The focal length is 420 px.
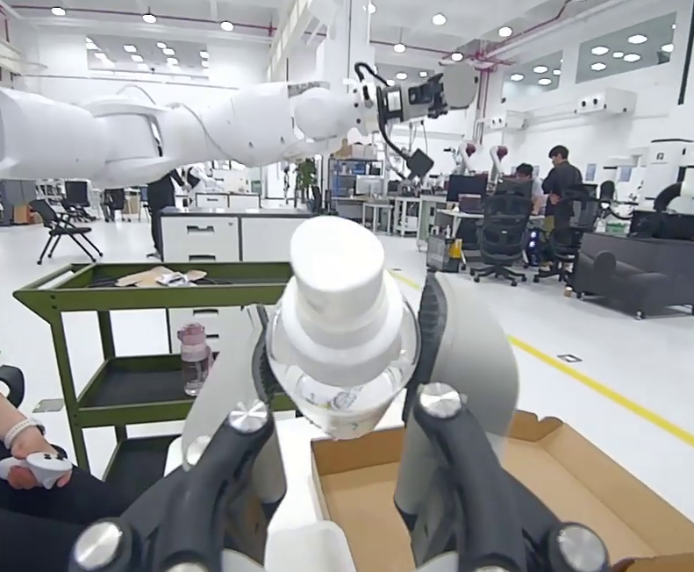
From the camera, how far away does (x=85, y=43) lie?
6596mm

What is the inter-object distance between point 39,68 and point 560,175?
25.318 ft

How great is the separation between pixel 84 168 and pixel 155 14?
307.47 inches

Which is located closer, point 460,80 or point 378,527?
point 378,527

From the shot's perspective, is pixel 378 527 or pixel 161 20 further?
pixel 161 20

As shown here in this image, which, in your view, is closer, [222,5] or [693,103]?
[693,103]

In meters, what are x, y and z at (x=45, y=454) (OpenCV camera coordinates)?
(-0.496, 0.274, 0.666)

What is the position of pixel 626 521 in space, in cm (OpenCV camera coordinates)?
(37.9, 32.1, 52.7)

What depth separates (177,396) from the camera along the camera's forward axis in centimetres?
121.8

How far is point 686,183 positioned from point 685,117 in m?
3.293

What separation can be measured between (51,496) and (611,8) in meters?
7.903

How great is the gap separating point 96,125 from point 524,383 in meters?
2.093

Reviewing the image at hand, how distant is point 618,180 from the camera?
409.6cm

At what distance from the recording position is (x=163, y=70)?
683.3cm

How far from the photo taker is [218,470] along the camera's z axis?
76 mm

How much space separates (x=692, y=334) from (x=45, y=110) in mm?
3623

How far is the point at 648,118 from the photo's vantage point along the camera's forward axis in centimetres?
569.5

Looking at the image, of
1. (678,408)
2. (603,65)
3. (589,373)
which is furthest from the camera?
(603,65)

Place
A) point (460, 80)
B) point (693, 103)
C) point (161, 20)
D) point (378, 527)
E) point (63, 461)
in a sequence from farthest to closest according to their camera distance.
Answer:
1. point (161, 20)
2. point (693, 103)
3. point (63, 461)
4. point (460, 80)
5. point (378, 527)

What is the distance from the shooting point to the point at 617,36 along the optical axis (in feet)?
19.611

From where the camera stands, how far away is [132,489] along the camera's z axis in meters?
1.193

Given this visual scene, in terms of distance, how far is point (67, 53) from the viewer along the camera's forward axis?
6.605 meters

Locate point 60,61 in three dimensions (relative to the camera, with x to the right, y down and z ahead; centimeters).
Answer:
(-451.1, -351.2, 661.2)
